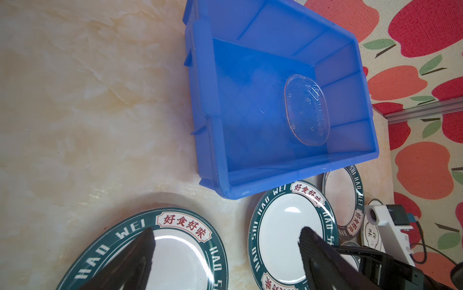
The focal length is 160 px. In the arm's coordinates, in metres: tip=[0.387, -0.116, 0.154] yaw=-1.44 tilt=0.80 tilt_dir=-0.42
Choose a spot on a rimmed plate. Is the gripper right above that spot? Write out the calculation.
Rimmed plate: pixel (293, 206)
Where the gripper would land: (175, 202)
Offset right in the image: about 0.211 m
Offset up in the image: about -0.022 m
Image right, in the arm's axes = (cos(yaw), sin(yaw)) = (cos(-1.44), sin(-1.44)) = (0.130, -0.991)
Image up, in the arm's axes = (-sin(yaw), cos(yaw)) = (0.991, 0.130)
Move = offset right * image right + offset up * image up = 0.211 * (0.130, -0.991) + (-0.022) * (0.991, 0.130) = (0.006, -0.212) m
Goal = tip + move = (0.387, -0.116) + (0.006, -0.212) = (0.393, -0.328) m
Distance to move = sqrt(0.006^2 + (-0.212)^2) = 0.212 m
Lined up (within 0.02 m)? 0.212 >= 0.02, so no
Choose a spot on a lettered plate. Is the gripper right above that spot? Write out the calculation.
Lettered plate: pixel (188, 265)
Where the gripper would land: (175, 202)
Offset right in the image: about 0.021 m
Offset up in the image: about -0.073 m
Image right, in the arm's axes = (cos(yaw), sin(yaw)) = (cos(-1.44), sin(-1.44)) = (0.130, -0.991)
Image up, in the arm's axes = (-sin(yaw), cos(yaw)) = (0.991, 0.130)
Move = offset right * image right + offset up * image up = 0.021 * (0.130, -0.991) + (-0.073) * (0.991, 0.130) = (-0.070, -0.030) m
Goal = tip + move = (0.387, -0.116) + (-0.070, -0.030) = (0.317, -0.146) m
Distance to move = sqrt((-0.070)^2 + (-0.030)^2) = 0.076 m
Lined up (within 0.02 m)? 0.076 >= 0.02, so no
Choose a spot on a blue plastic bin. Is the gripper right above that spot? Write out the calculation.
Blue plastic bin: pixel (253, 42)
Where the gripper would land: (175, 202)
Offset right in the image: about 0.119 m
Offset up in the image: about 0.256 m
Image right, in the arm's axes = (cos(yaw), sin(yaw)) = (cos(-1.44), sin(-1.44)) = (0.130, -0.991)
Image up, in the arm's axes = (-sin(yaw), cos(yaw)) = (0.991, 0.130)
Move = offset right * image right + offset up * image up = 0.119 * (0.130, -0.991) + 0.256 * (0.991, 0.130) = (0.269, -0.085) m
Goal = tip + move = (0.387, -0.116) + (0.269, -0.085) = (0.656, -0.201) m
Distance to move = sqrt(0.269^2 + (-0.085)^2) = 0.282 m
Lined up (within 0.02 m)? 0.282 >= 0.02, so no
